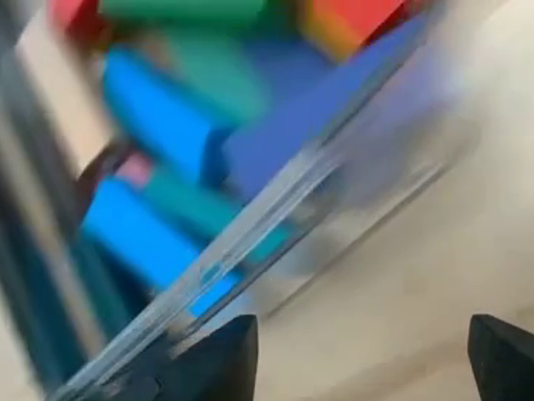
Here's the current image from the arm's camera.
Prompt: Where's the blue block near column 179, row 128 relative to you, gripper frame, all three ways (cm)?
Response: 6.4 left, 4.3 up, 8.8 forward

